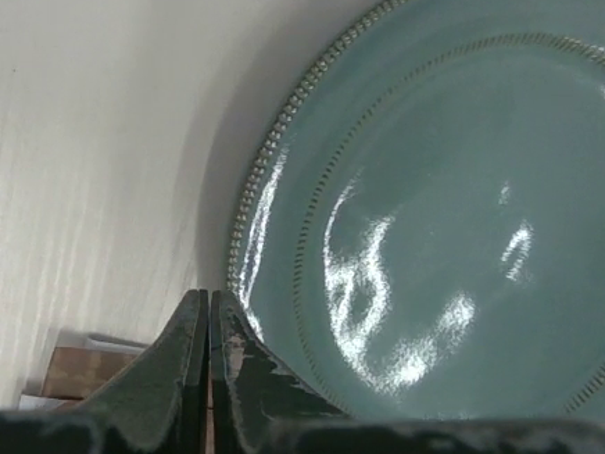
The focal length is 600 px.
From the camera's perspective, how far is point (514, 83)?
9.09 inches

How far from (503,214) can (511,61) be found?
0.190 ft

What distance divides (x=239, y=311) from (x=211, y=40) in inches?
4.21

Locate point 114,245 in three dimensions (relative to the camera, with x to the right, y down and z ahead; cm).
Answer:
(-6.5, 0.6, 19.9)

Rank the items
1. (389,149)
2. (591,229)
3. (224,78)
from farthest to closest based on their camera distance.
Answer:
1. (591,229)
2. (389,149)
3. (224,78)

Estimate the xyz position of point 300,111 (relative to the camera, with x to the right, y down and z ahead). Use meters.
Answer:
(-0.001, -0.037, 0.192)

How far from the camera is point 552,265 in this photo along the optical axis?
0.26 meters

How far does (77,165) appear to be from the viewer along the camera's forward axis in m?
0.19

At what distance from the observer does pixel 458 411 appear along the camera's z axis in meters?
0.26

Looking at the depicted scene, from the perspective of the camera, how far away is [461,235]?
241 millimetres

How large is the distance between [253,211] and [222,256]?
2.8cm

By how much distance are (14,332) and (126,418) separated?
5.71 inches

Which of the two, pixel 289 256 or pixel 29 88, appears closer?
pixel 29 88

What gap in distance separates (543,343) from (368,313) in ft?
0.28

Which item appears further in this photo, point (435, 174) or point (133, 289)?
point (435, 174)

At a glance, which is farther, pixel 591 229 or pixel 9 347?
pixel 591 229

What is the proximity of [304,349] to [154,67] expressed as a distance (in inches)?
4.44

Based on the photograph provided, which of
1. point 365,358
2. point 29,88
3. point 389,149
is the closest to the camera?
point 29,88

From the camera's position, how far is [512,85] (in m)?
0.23

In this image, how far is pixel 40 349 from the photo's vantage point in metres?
0.20

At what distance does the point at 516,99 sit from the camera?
234 millimetres

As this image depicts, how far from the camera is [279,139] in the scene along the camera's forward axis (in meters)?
0.19

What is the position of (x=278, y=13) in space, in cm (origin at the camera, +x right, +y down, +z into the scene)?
(-0.9, -7.1, 19.9)
